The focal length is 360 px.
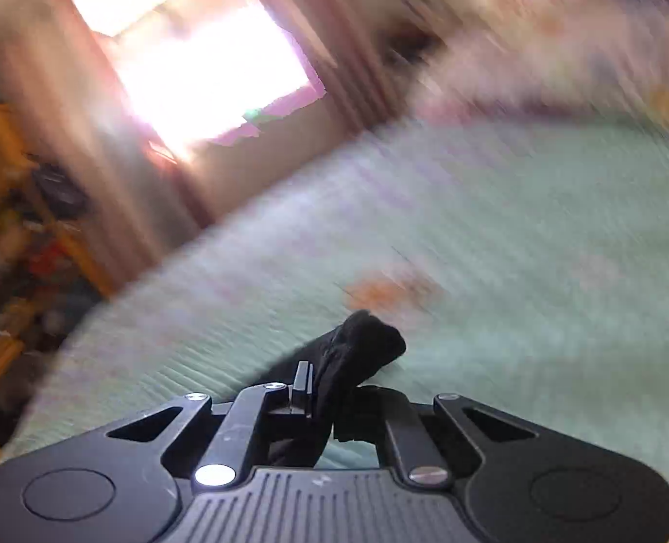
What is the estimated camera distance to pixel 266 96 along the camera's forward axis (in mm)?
1964

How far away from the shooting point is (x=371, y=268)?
52.8 centimetres

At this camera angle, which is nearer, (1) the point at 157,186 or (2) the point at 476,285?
(2) the point at 476,285

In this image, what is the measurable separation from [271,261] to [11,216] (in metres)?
2.069

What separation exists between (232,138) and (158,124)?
0.470 m

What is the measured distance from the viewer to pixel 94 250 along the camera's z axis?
1.864m

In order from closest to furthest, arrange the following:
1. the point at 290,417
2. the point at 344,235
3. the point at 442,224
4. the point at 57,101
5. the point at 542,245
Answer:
the point at 290,417, the point at 542,245, the point at 442,224, the point at 344,235, the point at 57,101

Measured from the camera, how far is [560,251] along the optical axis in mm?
344

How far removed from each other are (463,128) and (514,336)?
2.543 feet

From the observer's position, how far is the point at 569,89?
1.672 feet

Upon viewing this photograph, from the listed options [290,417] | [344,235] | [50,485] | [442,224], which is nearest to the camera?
[50,485]

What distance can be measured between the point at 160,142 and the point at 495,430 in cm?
223.3

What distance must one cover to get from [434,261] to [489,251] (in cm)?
7.7

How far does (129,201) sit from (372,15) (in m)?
1.814

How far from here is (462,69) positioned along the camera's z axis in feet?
3.016

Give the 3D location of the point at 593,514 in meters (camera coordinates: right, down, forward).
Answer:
(0.043, 0.038, 0.037)

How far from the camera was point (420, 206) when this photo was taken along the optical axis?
0.621m

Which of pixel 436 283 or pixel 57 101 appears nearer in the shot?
pixel 436 283

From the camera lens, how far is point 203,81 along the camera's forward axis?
1.866m

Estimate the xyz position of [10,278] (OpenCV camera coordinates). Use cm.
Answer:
(-206.1, 2.6, 164.4)

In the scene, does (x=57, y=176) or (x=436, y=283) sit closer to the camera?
(x=436, y=283)

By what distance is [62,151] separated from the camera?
1.691 metres

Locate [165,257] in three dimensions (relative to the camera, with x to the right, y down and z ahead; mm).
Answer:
(-999, -89, 2012)
